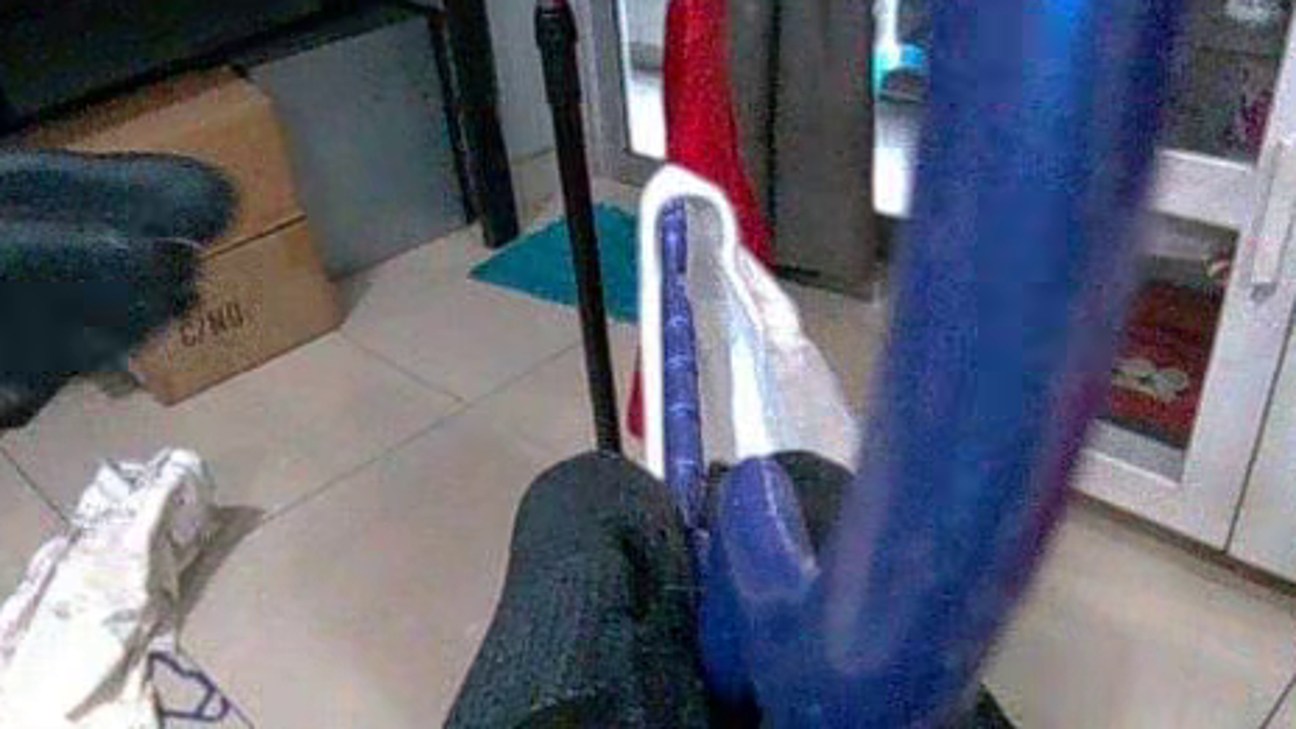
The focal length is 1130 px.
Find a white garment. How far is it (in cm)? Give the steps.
Location: (57, 694)
Edge pixels: (11, 595), (174, 638)
Size in pixels = sqrt((174 - 11)^2 + (638 - 595)^2) = 169 px
Actual size: about 20.1 cm
Distance from the camera = focal length * actual size / size in pixels = 1130 * 20.1 / 169 = 134.4 cm
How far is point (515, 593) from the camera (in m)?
0.076
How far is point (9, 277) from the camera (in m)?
0.143
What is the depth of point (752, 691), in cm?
6.9
